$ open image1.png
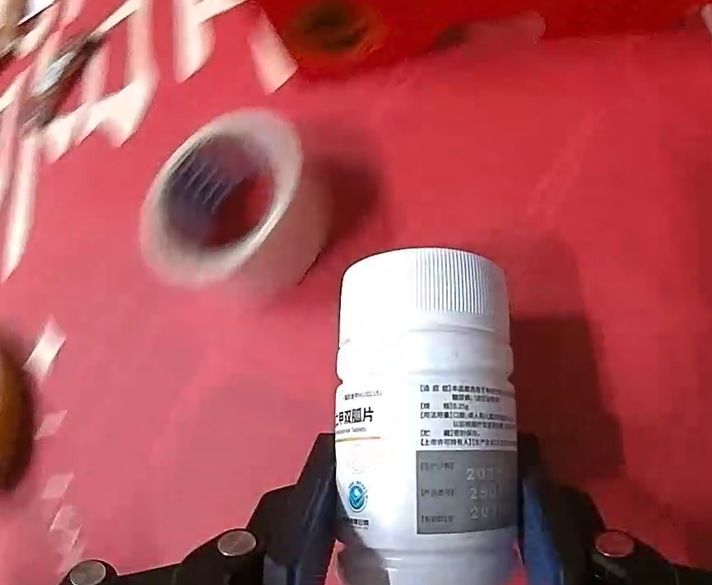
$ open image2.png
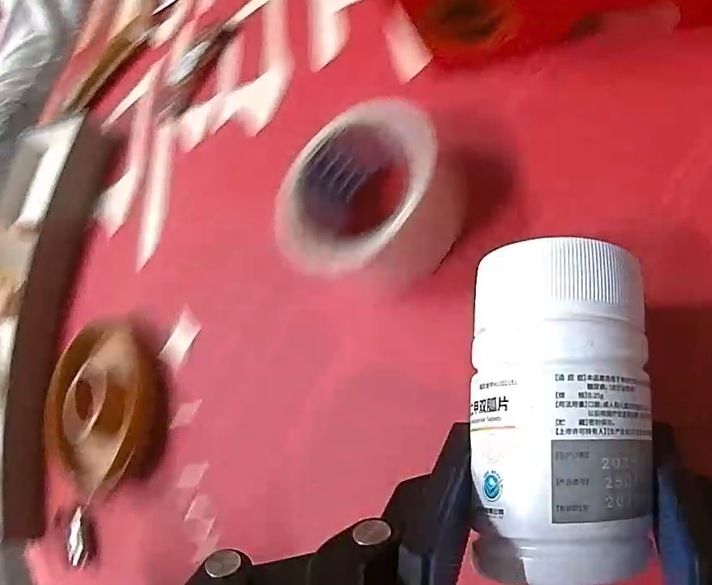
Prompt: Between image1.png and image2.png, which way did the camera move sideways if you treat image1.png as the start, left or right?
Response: left

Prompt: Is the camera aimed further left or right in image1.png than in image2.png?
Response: right

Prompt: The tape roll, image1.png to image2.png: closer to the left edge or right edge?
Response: right edge

